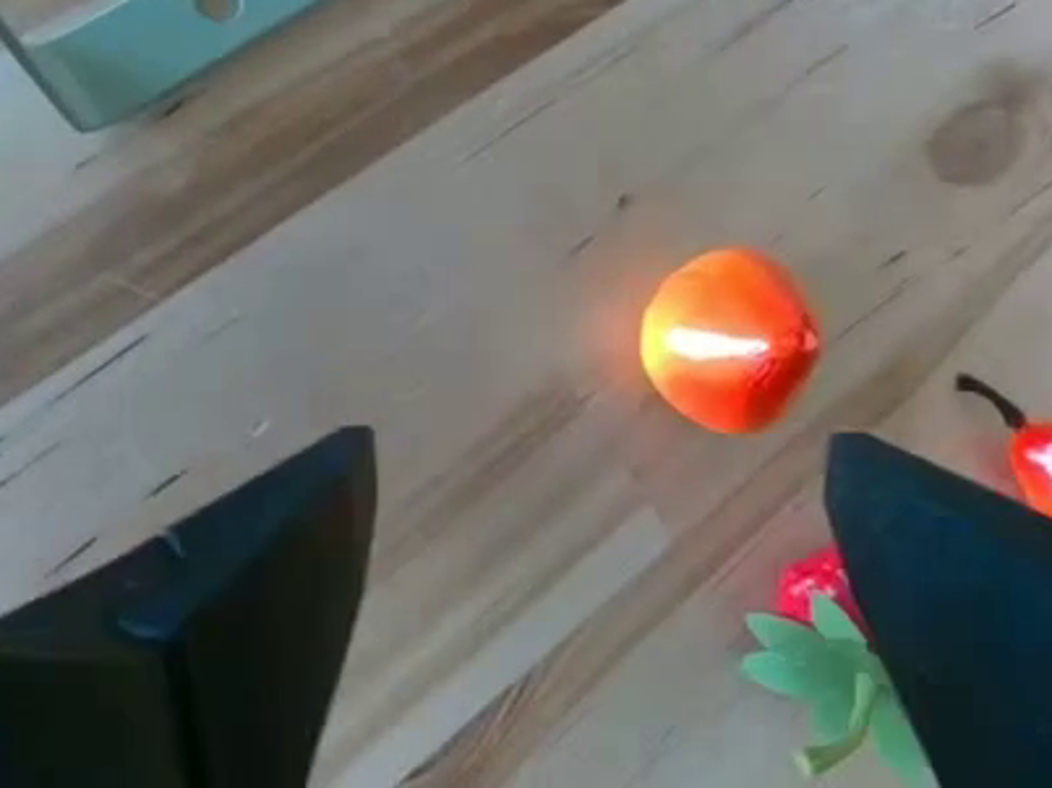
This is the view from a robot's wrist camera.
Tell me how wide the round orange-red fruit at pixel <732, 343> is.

The round orange-red fruit at pixel <732, 343>: about 2.8 centimetres.

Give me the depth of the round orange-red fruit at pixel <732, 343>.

13.5 centimetres.

